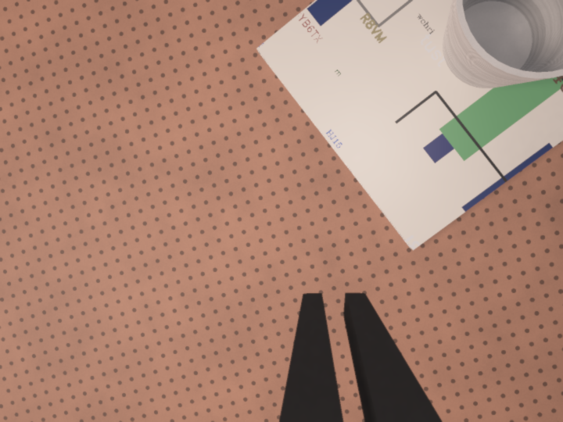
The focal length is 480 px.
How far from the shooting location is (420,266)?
0.319 m

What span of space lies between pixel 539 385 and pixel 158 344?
0.852 ft

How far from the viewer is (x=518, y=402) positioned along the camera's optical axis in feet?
1.037

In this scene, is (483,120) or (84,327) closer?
(483,120)

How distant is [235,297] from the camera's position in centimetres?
33.2

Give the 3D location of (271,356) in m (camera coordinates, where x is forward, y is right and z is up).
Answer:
(0.331, -0.007, -0.101)

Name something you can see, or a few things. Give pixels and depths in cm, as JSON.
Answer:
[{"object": "book", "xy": [410, 109], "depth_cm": 30.6}, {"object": "cup", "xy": [506, 40], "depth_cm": 29.5}]

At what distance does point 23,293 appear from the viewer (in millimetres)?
346

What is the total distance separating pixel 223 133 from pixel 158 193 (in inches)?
2.45

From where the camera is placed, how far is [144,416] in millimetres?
341

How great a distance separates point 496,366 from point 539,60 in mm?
195

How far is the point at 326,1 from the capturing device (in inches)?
12.15

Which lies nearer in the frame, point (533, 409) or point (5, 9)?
point (533, 409)

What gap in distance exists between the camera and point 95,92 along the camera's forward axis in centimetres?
33.5

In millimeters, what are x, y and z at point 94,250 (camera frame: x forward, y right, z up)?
(340, -134, -28)

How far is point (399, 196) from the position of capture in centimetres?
30.9

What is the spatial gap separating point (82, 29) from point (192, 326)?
22.3 cm
